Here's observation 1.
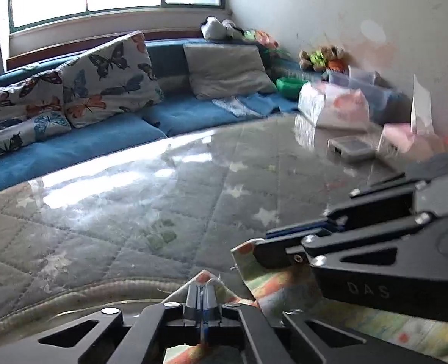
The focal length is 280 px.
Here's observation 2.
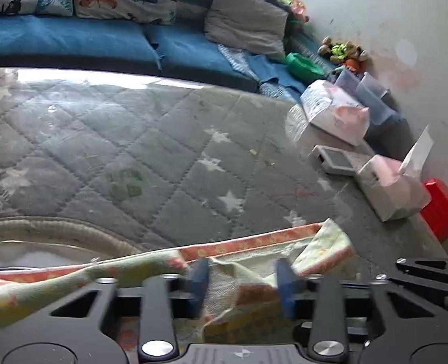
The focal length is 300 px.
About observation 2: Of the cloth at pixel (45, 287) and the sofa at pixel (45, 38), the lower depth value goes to the cloth.
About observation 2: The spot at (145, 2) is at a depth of 1327 millimeters.
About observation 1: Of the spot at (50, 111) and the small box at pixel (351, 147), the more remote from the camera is the spot at (50, 111).
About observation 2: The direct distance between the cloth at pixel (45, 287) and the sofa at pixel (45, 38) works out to 1114 millimeters.
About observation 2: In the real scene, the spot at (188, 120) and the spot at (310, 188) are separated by 161 millimeters, point to point.
